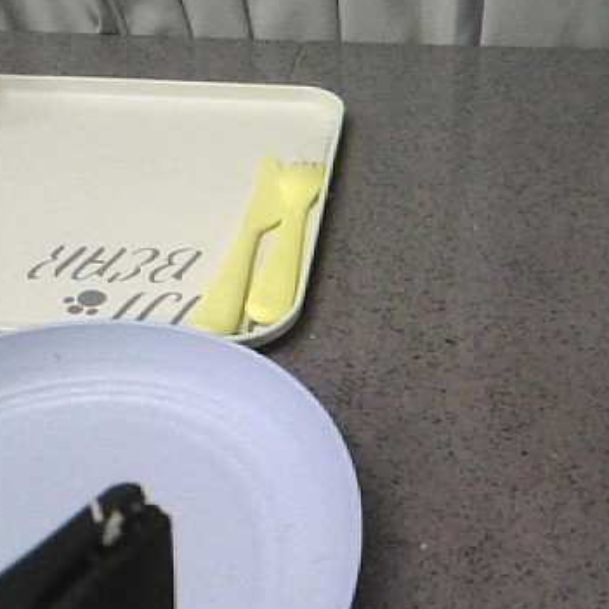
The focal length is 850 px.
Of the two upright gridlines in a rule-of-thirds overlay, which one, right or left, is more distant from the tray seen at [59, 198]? Right.
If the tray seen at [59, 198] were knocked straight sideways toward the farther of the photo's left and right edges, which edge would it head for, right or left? Right.
